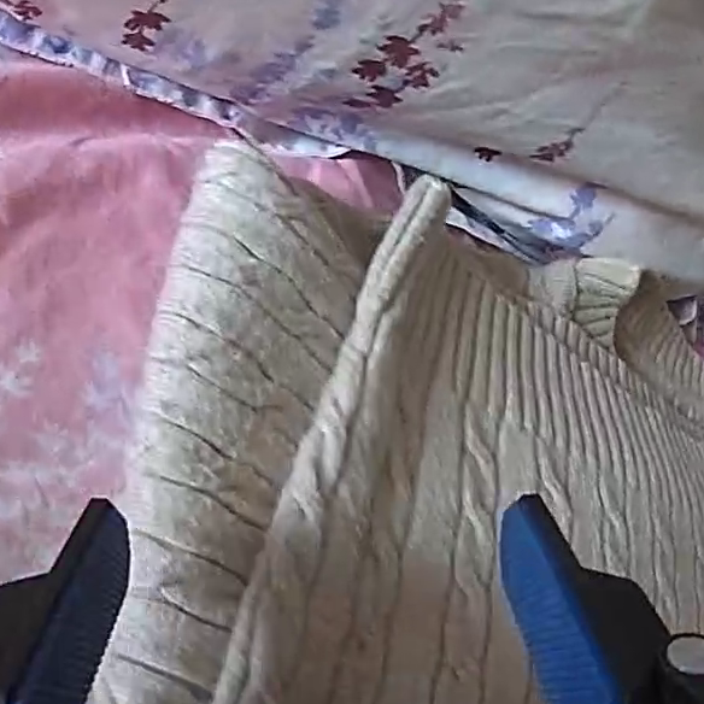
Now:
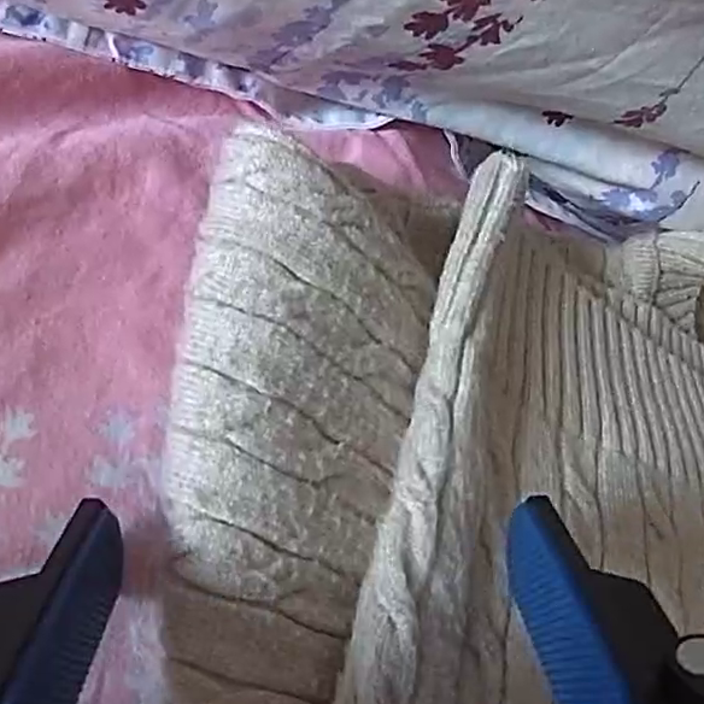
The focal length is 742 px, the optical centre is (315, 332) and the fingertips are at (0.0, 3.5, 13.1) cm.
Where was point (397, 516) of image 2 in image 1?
[314, 436]
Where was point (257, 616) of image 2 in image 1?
[201, 496]
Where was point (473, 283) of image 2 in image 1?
[393, 272]
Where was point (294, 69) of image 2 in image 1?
[268, 103]
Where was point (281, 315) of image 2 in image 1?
[237, 280]
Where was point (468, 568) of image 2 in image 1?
[371, 486]
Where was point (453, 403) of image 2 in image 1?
[368, 358]
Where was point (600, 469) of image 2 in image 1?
[500, 436]
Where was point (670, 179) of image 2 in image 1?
[588, 210]
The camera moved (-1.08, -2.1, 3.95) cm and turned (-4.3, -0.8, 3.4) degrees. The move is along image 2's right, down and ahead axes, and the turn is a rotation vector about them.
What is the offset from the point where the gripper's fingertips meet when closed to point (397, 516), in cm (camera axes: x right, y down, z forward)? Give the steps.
In image 1: (314, 436)
Lens distortion: small
Without the rotation = (314, 436) rotated by (4.3, 0.8, -3.4) degrees = (329, 379)
Parallax in y = 379 - 516 = -137 px
Pixels from centre = 379 - 332 = 47 px
Depth = (focal length * move down - pixels from centre * move ahead) / parallax = (742 * (-2.1) - 47 * 3.95) / (-137) = (-1558.2 - 185.65) / (-137) = -1743.85 / (-137) = 12.7 cm
Right of the camera = (x - centre x) * depth / focal length = (397 - 315) * 12.7 / 742 = 1.4 cm
Down from the camera = (y - centre y) * depth / focal length = (516 - 332) * 12.7 / 742 = 3.1 cm
Offset = (right, down, depth) - fingertips = (1.4, 3.1, 12.7) - (0.0, 3.5, 13.1) = (1.4, -0.4, -0.4) cm
Between the fingers? yes
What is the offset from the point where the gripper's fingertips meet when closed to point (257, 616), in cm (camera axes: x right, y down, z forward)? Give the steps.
In image 1: (201, 496)
Lens distortion: significant, but it mostly cancels in the depth
Without the rotation = (201, 496) rotated by (4.3, 0.8, -3.4) degrees = (221, 444)
Parallax in y = 444 - 616 = -172 px
Pixels from centre = 444 - 332 = 112 px
Depth = (focal length * move down - pixels from centre * move ahead) / parallax = (742 * (-2.1) - 112 * 3.95) / (-172) = (-1558.2 - 442.4) / (-172) = -2000.6 / (-172) = 11.6 cm
Right of the camera ≈ -1.0 cm
Down from the camera ≈ 4.7 cm
Offset = (right, down, depth) - fingertips = (-1.0, 4.7, 11.6) - (0.0, 3.5, 13.1) = (-1.0, 1.2, -1.5) cm
Between the fingers? yes
